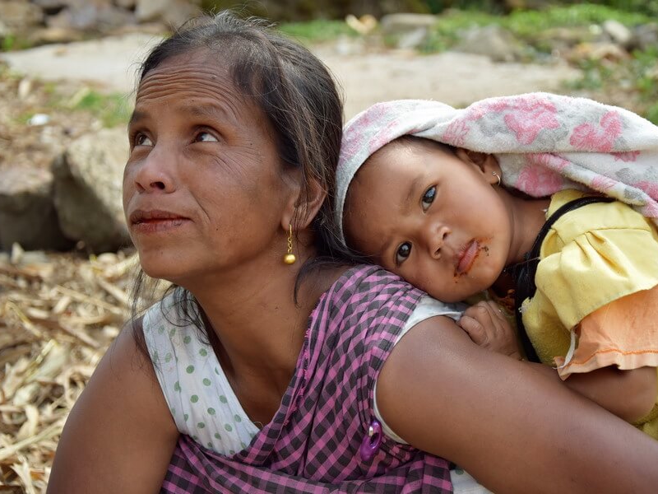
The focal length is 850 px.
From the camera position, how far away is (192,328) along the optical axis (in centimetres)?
235

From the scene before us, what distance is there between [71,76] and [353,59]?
332 cm

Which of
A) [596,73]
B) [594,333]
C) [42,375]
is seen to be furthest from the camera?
[596,73]

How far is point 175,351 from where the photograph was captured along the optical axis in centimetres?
231

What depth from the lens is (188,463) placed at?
7.67 feet

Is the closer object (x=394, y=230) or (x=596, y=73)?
(x=394, y=230)

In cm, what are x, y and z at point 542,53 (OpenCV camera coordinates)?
(251, -227, 1003)

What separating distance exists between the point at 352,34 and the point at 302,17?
2869mm

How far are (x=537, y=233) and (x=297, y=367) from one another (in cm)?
72

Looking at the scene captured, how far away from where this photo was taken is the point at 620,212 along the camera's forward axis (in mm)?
2038

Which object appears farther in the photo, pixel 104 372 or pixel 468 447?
pixel 104 372

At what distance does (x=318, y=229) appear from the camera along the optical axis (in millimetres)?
2278

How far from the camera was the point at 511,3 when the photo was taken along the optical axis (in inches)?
580

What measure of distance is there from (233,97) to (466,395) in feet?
2.96

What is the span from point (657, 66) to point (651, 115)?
103 inches

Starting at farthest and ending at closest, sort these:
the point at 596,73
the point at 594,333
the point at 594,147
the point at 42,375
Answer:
the point at 596,73
the point at 42,375
the point at 594,147
the point at 594,333

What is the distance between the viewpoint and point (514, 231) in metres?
2.26

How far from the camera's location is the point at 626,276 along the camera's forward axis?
1.81 m

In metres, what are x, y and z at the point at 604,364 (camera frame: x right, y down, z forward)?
(0.57, 0.24, 1.76)

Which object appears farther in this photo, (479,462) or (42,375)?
(42,375)

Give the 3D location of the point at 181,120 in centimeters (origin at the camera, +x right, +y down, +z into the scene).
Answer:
(-36, -31, 208)

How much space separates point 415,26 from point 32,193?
8.52 m

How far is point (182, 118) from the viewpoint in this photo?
208 cm
